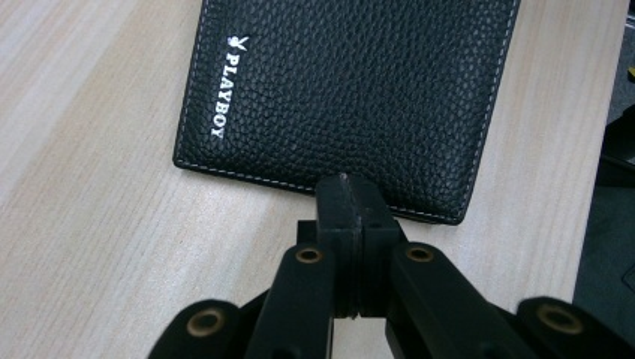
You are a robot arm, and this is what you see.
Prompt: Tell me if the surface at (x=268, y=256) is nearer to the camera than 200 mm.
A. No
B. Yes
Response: B

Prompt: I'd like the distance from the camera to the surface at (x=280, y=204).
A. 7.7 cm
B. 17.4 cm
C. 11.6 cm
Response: C

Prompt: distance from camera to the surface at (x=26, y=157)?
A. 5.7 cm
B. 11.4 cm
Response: B

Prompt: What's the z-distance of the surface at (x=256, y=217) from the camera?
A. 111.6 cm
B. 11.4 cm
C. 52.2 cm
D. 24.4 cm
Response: B

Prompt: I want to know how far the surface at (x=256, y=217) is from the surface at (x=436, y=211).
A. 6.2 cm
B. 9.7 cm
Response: A

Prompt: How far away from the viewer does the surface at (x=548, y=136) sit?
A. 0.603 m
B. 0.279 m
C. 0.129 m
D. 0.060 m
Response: C

